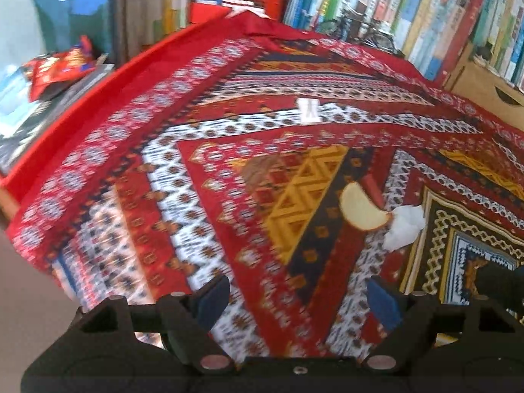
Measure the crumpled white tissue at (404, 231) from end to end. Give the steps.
True span ≈ 4.7 cm
Edges: (399, 249), (412, 205)
Span in the image = √((412 − 399)² + (249 − 205)²) = 46 px
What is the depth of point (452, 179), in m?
0.36
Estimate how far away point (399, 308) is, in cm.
10.2
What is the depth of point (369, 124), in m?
0.38
